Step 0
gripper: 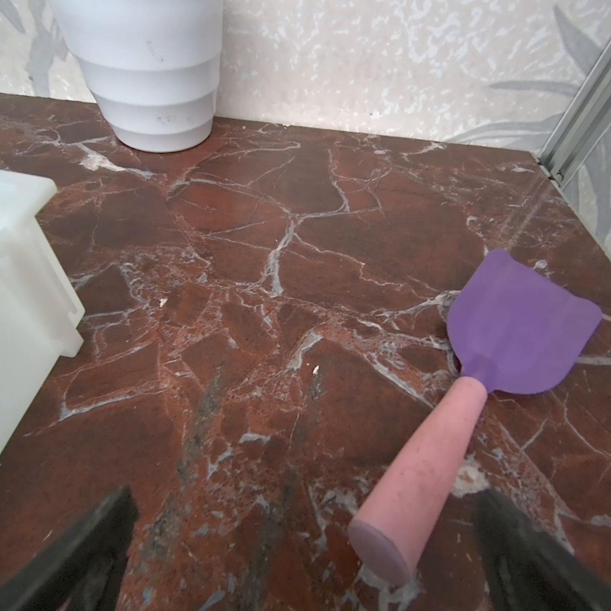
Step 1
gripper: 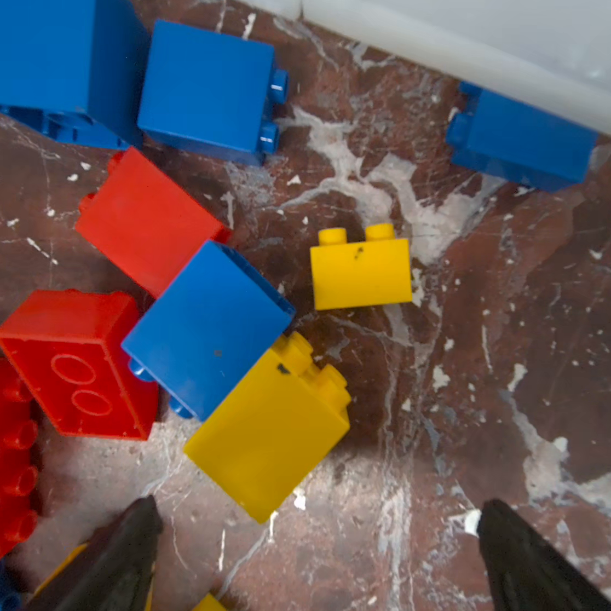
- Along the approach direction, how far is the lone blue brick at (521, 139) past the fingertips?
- Approx. 2.5 in.
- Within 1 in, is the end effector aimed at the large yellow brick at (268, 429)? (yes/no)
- yes
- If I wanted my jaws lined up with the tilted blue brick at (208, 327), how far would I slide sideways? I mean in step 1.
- It comes to 1.1 in left.
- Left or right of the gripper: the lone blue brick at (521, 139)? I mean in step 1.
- Right, no doubt.
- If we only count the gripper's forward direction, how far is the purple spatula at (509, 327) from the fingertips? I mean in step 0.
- Approx. 4.6 in.
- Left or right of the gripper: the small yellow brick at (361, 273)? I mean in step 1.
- Right, judging by the image.
